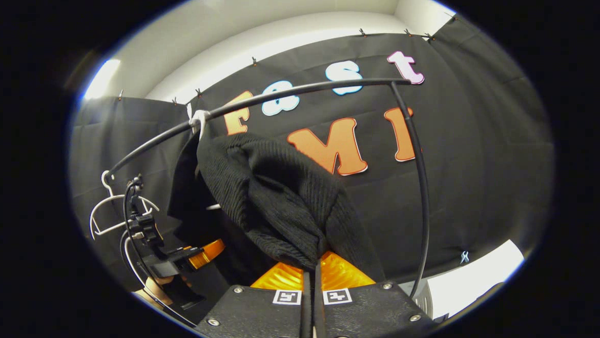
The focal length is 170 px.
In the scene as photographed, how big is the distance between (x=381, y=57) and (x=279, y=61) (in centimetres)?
72.8

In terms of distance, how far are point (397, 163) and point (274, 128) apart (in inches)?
29.59

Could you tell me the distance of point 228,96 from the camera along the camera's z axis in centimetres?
104.2

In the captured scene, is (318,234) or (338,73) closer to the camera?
(318,234)

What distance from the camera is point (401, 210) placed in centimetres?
80.3

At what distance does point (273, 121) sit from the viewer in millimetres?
948

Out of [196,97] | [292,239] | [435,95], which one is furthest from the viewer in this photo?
[196,97]

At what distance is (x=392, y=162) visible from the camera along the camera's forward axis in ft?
2.616

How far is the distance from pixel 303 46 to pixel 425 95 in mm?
953

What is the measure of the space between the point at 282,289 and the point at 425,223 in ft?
1.373

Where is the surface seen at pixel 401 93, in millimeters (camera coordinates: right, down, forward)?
(618, -529, 758)

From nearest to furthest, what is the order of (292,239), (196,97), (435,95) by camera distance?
(292,239), (435,95), (196,97)

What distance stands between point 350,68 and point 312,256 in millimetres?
1110

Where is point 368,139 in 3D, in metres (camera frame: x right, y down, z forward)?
(0.370, -0.182, 0.823)

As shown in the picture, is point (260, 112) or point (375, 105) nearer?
point (375, 105)

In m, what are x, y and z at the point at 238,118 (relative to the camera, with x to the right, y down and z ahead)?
(-0.422, -0.390, 1.010)

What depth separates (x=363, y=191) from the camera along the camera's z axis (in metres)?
0.851

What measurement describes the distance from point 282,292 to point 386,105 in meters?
1.006

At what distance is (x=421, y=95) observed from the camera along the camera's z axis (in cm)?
72.1

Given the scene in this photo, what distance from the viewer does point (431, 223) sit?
75.6cm

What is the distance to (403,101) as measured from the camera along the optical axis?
304 mm

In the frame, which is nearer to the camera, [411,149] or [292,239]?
[292,239]

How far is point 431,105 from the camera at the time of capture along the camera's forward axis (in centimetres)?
71.3
